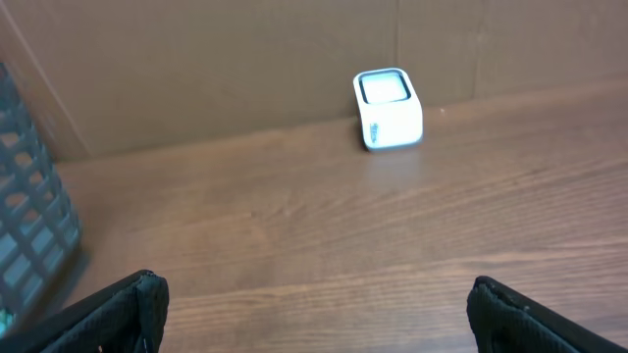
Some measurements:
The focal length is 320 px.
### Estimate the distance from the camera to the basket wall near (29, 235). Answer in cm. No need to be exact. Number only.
28

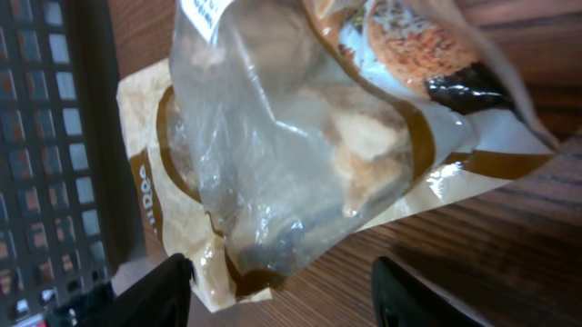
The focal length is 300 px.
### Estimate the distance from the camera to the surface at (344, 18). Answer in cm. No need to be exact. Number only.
10

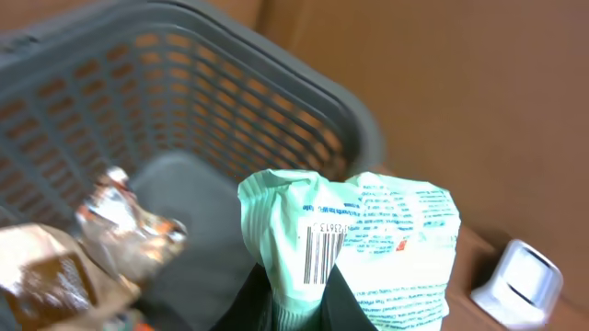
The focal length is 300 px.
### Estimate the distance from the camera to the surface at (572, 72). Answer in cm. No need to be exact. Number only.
40

